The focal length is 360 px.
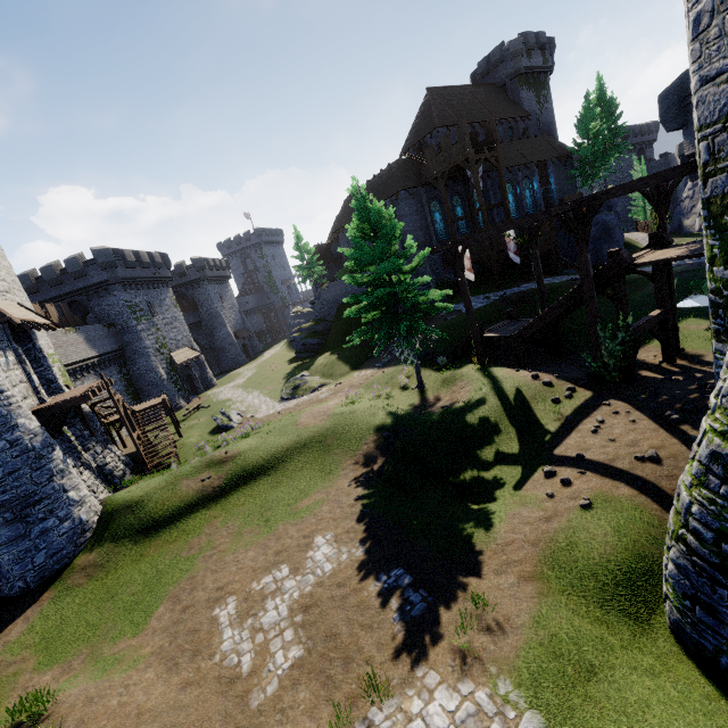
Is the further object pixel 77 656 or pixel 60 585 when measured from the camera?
pixel 60 585

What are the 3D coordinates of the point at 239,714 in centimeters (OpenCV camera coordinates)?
(-238, 670, 695)

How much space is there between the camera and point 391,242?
1741 centimetres

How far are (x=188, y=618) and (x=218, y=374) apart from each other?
1925 inches

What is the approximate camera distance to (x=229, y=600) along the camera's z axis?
9969 millimetres

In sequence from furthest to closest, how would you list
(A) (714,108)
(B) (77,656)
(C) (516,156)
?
(C) (516,156)
(B) (77,656)
(A) (714,108)

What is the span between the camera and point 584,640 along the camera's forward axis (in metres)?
6.22

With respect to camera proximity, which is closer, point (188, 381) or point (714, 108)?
point (714, 108)

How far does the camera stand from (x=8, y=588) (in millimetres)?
12836

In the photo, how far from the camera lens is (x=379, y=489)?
43.1ft

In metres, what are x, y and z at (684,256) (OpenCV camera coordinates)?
(10.29, -3.45, 11.70)

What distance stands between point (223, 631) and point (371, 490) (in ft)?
19.6

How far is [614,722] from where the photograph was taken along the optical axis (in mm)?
5008

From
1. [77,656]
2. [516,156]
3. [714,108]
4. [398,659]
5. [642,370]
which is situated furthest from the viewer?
[516,156]

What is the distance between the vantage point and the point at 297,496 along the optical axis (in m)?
14.8

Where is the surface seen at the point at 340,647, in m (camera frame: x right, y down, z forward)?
(-0.49, 5.91, 7.59)

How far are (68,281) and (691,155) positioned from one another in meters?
47.1

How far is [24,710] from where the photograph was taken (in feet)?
25.4

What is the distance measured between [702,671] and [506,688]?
113 inches

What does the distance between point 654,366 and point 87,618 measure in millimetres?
23193

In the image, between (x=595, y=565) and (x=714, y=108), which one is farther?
(x=714, y=108)

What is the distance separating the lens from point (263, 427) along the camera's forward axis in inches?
864

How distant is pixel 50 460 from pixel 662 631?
18815 mm
